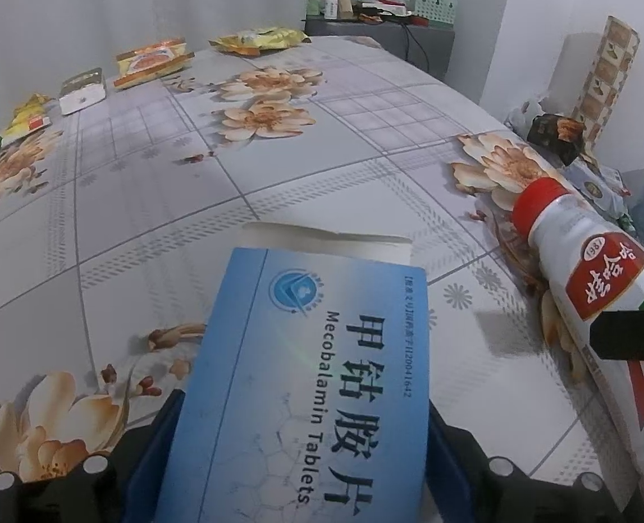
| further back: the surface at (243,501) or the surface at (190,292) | surface at (190,292) |
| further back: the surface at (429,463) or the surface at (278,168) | surface at (278,168) |
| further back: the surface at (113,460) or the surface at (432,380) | surface at (432,380) |
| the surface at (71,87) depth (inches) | 11.1 |
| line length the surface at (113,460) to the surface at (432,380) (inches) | 4.5 |
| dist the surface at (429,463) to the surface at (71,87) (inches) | 18.0 |
